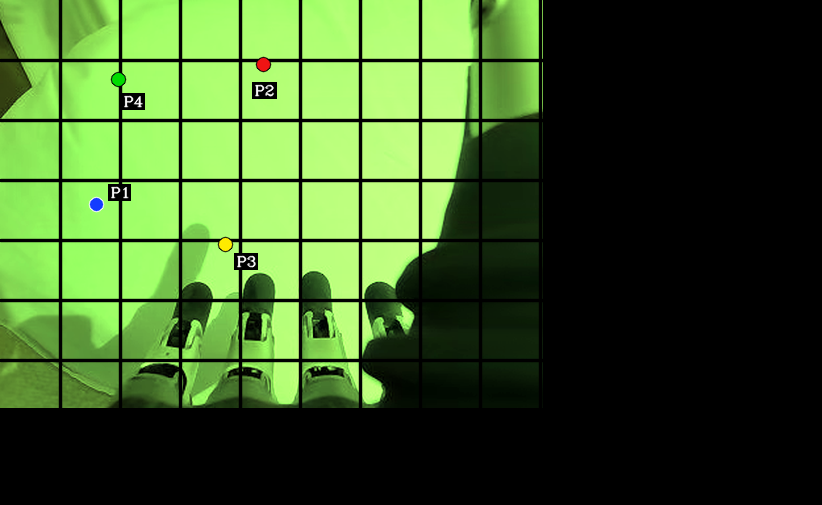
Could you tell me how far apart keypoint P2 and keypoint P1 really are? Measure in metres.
0.188
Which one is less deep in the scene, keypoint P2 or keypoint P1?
keypoint P1
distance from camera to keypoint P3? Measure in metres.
0.274
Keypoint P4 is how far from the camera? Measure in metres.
0.310
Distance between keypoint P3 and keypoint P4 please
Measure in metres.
0.153
